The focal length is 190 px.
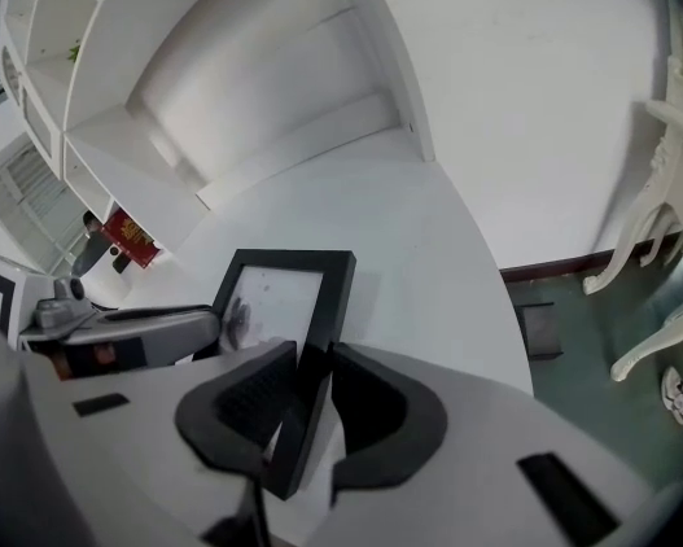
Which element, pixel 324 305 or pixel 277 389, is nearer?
pixel 277 389

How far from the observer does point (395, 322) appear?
0.431 ft

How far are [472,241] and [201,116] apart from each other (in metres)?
0.706

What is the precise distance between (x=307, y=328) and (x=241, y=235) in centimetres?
26.5

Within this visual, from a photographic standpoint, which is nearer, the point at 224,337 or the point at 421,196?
the point at 224,337

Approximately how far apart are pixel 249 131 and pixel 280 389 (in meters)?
0.596

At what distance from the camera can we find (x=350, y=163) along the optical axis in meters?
0.312

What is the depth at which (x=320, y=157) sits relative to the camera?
0.395 m

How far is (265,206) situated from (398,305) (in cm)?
32.4

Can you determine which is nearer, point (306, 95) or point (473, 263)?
point (473, 263)

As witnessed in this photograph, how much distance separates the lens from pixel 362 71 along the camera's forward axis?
0.941 ft

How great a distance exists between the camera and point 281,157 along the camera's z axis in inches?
16.84

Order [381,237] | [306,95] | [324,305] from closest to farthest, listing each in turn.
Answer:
1. [324,305]
2. [381,237]
3. [306,95]

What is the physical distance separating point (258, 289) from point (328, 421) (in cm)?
10.0

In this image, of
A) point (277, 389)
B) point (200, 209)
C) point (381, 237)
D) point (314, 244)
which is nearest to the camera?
point (277, 389)

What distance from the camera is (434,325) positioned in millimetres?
120

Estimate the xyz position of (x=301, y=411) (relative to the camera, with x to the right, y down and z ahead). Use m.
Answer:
(-0.023, 0.088, 0.110)

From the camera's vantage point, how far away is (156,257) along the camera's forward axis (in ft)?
1.776

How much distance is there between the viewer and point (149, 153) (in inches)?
14.75

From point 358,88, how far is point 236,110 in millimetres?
325

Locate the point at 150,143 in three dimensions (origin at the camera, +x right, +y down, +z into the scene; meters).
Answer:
(-0.606, -0.409, 0.372)

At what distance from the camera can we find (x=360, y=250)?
18.2 centimetres

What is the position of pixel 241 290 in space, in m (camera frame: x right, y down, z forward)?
(-0.078, 0.015, 0.142)
